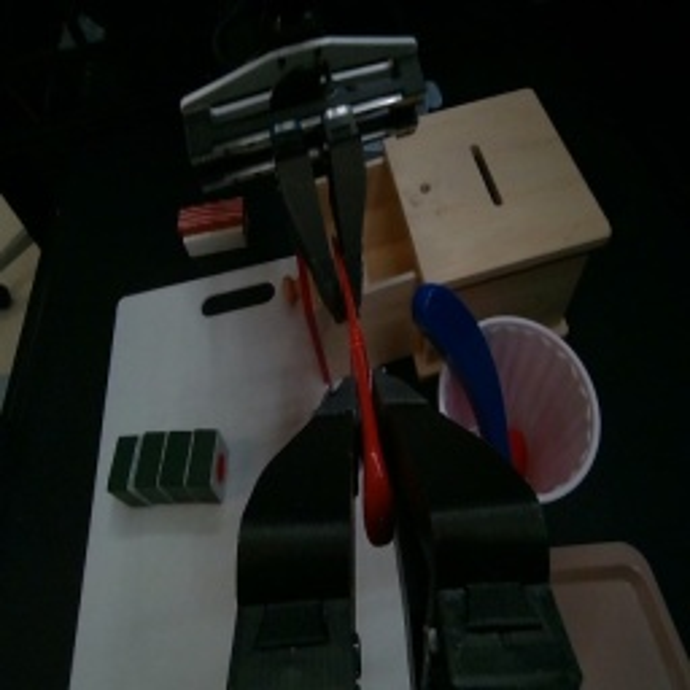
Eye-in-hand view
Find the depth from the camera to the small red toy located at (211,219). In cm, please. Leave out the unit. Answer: 47.1
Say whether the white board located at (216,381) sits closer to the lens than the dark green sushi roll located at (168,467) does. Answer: no
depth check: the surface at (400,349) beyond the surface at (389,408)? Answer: yes
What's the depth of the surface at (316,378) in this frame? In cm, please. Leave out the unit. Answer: 40.0
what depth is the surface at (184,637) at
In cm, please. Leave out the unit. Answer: 31.7
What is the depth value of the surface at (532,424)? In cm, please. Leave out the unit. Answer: 31.9
